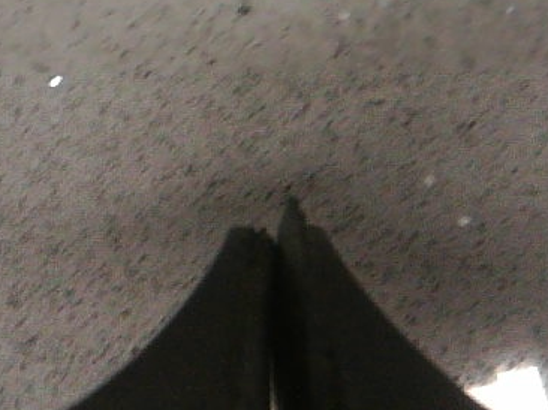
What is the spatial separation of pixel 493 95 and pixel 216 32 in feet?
0.343

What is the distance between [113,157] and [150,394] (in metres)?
0.209

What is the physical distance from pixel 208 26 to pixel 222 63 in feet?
0.052

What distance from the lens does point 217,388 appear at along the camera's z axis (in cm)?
7.5

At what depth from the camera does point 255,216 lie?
26.5 cm

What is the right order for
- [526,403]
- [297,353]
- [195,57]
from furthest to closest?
[195,57], [526,403], [297,353]

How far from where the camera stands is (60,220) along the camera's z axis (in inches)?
10.81

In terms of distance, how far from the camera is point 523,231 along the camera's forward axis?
254mm

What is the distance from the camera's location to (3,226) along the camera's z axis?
27.7 cm

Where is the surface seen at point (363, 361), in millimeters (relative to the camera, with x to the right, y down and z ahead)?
(10, 17, 82)

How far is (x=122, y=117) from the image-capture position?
0.275 metres

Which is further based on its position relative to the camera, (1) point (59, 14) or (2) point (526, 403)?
(1) point (59, 14)

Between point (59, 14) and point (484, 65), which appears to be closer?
point (484, 65)

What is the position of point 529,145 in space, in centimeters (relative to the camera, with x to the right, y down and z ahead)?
(8.9, -2.1, 25.6)

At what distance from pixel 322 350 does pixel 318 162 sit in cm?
18.3

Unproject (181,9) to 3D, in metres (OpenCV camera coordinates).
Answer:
(-0.036, -0.075, 0.276)

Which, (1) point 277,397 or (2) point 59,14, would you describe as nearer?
(1) point 277,397

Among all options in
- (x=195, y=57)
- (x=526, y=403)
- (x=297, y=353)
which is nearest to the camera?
(x=297, y=353)

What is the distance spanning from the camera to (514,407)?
25.0 centimetres

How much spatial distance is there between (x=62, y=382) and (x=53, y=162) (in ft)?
0.257

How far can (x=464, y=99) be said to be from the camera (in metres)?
0.260

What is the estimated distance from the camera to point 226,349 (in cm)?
8.4

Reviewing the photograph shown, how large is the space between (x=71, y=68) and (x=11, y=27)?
0.101 feet
